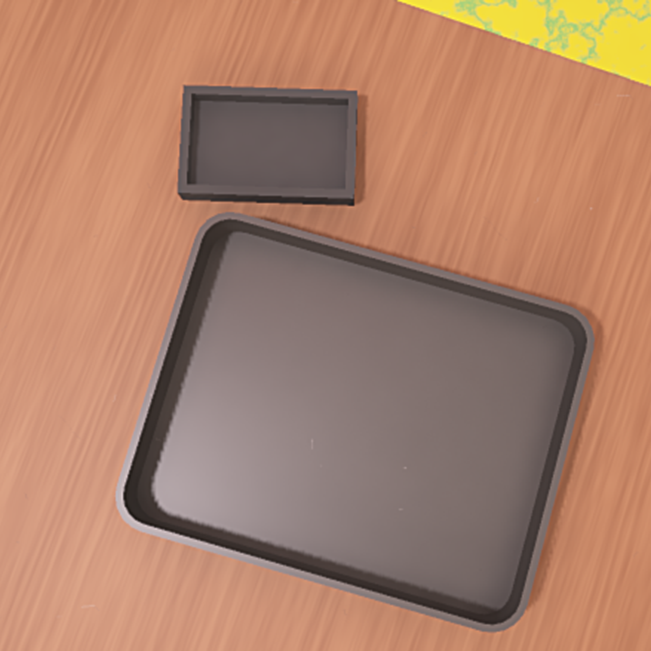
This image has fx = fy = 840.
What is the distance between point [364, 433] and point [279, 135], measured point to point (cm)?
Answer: 15
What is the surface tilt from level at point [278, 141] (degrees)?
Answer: 0
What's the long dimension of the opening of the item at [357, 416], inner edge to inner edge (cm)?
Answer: 18
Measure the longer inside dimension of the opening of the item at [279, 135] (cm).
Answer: 7
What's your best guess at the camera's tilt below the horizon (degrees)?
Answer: 81
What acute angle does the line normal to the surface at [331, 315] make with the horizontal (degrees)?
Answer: 90
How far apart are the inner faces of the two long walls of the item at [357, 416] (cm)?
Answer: 14
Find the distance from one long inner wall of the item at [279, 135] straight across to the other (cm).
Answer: 4
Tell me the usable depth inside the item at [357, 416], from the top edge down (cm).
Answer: 2
